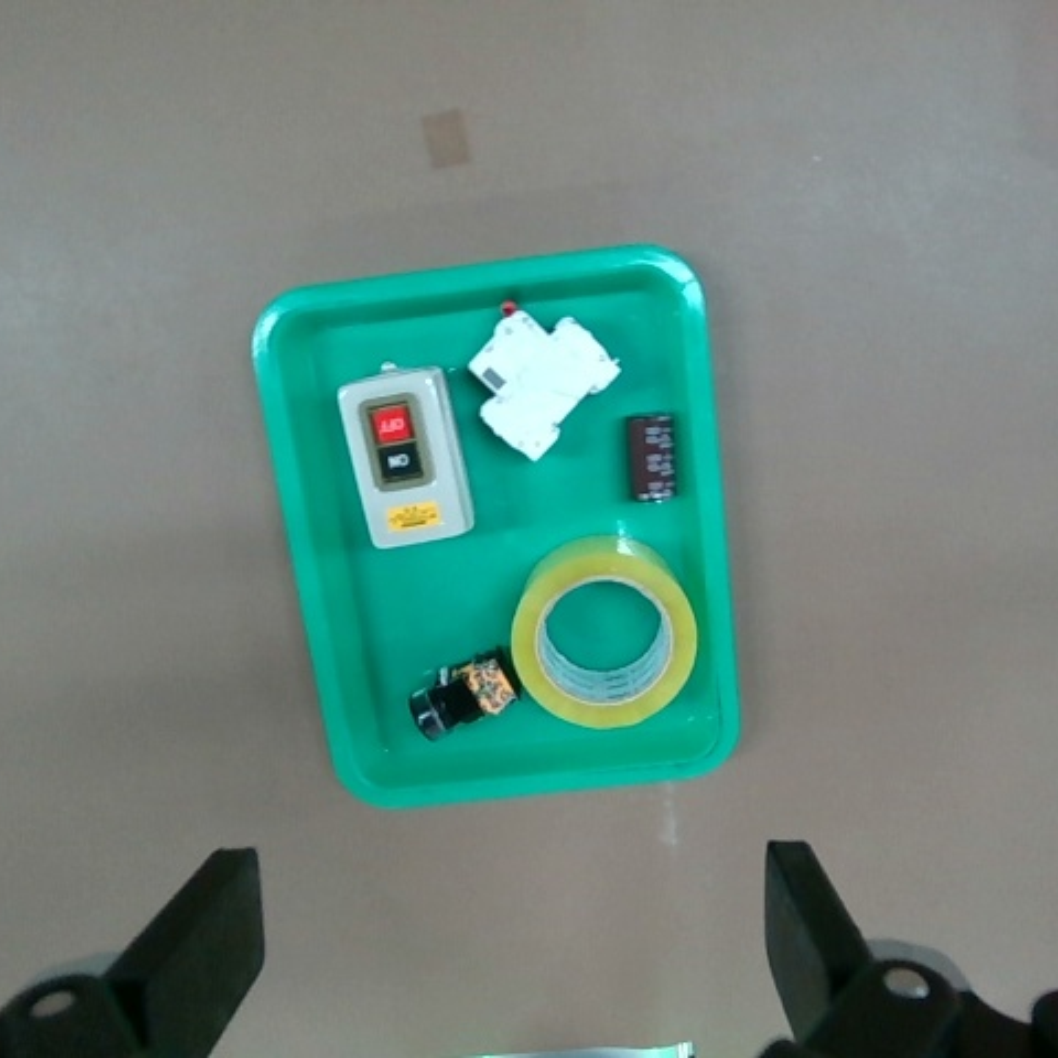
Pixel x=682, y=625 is 4.9 centimetres above the tabletop.
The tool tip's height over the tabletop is 38.7 centimetres.
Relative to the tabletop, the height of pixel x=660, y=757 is 2.0 centimetres.
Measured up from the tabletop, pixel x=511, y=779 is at 2.5 centimetres.
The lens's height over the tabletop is 53.2 centimetres.
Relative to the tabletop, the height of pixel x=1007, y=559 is 0.0 centimetres.
